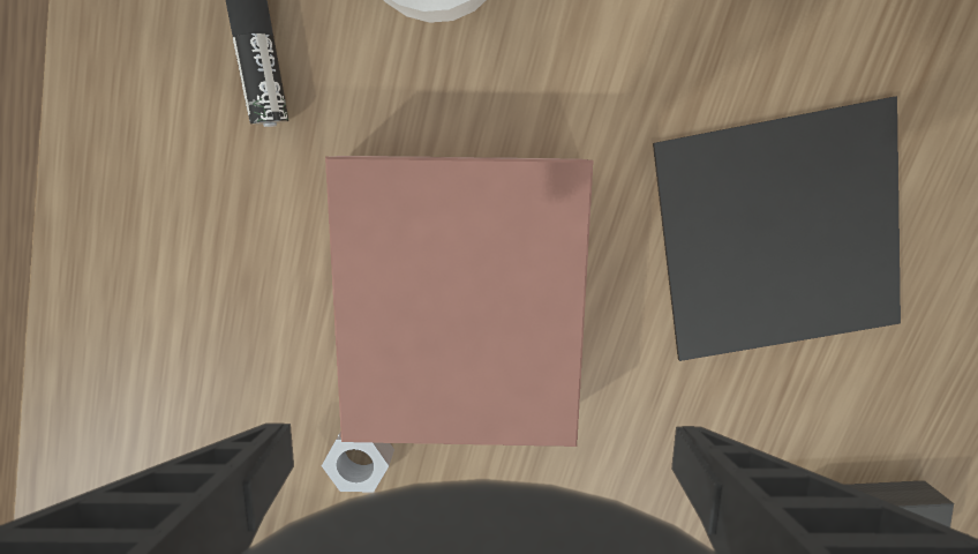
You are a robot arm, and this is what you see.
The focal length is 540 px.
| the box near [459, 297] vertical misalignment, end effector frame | Up 1.7 centimeters. |
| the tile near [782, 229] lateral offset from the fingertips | Right 12.2 centimeters. |
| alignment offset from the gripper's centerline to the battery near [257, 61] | Left 8.3 centimeters, up 10.1 centimeters. |
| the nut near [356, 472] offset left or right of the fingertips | Left 5.8 centimeters. |
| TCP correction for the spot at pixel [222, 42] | Left 10.2 centimeters, up 11.0 centimeters. |
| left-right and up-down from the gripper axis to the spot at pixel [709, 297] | Right 9.5 centimeters, up 0.9 centimeters. |
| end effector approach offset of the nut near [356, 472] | 9.7 centimeters. |
